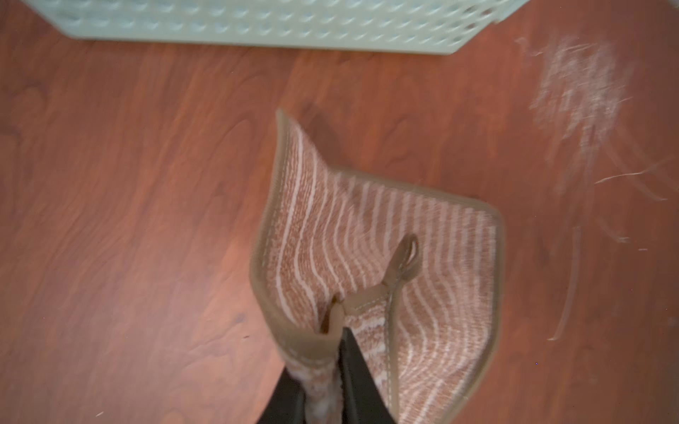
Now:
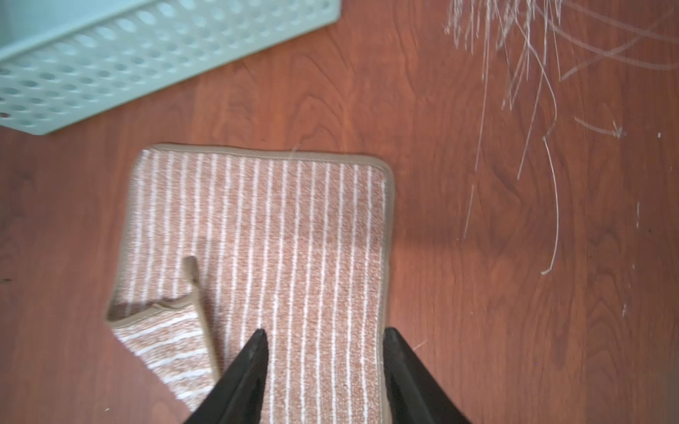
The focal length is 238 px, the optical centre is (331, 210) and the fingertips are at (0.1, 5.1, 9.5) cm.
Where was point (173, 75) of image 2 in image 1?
[280, 38]
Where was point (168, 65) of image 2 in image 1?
[284, 27]
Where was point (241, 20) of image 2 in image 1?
[388, 18]
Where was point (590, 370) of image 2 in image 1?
out of view
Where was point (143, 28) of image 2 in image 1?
out of view
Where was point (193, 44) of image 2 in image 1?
[327, 19]
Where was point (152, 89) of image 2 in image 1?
[246, 42]
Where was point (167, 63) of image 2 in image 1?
[285, 24]
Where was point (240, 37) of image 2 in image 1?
[370, 32]
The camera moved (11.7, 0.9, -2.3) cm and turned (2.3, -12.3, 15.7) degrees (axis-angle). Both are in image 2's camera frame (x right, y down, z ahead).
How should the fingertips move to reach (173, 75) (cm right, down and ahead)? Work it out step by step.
Match in image 1: (280, 38)
Lens distortion: small
Corrected for the turn = (280, 38) rotated by (-2.3, 12.3, -15.7) degrees = (292, 71)
Shift in x = 292 − 173 = 119 px
Pixels from centre = 292 − 331 = -39 px
Depth = (focal length × move right − pixels from centre × move ahead) ÷ shift = (238 × 11.7 − (-39) × (-2.3)) ÷ 119 = (2784.6 − 89.7) ÷ 119 = 2694.9 ÷ 119 = 22.6 cm
Right of the camera ≈ -15.0 cm
Down from the camera ≈ -12.0 cm
Offset = (right, down, depth) − fingertips = (-15.0, -12.0, 22.6) − (0.1, 5.1, 9.5) = (-15.1, -17.1, 13.1) cm
Between the fingers? no
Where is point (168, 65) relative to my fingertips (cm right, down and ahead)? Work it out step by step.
Match in image 1: (284, 27)
Lens distortion: small
Corrected for the turn = (284, 27) rotated by (-2.3, 12.3, -15.7) degrees = (292, 60)
Shift in x = 292 − 168 = 124 px
Pixels from centre = 292 − 331 = -39 px
Depth = (focal length × move right − pixels from centre × move ahead) ÷ shift = (238 × 11.7 − (-39) × (-2.3)) ÷ 124 = (2784.6 − 89.7) ÷ 124 = 2694.9 ÷ 124 = 21.7 cm
Right of the camera ≈ -14.9 cm
Down from the camera ≈ -12.3 cm
Offset = (right, down, depth) − fingertips = (-14.9, -12.3, 21.7) − (0.1, 5.1, 9.5) = (-15.0, -17.4, 12.2) cm
Between the fingers? no
